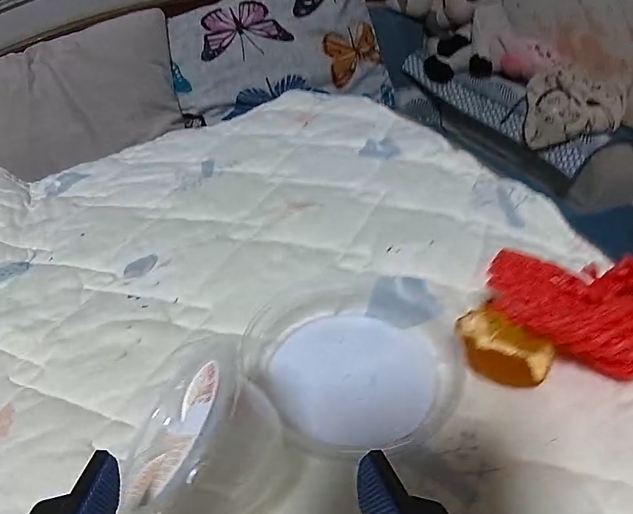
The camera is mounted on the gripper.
Estimate, in the real 3D scene, the distance from the white quilt located at (89, 300) to point (110, 316). The distance separating the white quilt located at (89, 300) and point (110, 316) is roughly 2.5 centimetres.
Find the gold wrapper. Give the pixel, then the depth in centimetres. (505, 350), 17.5 centimetres
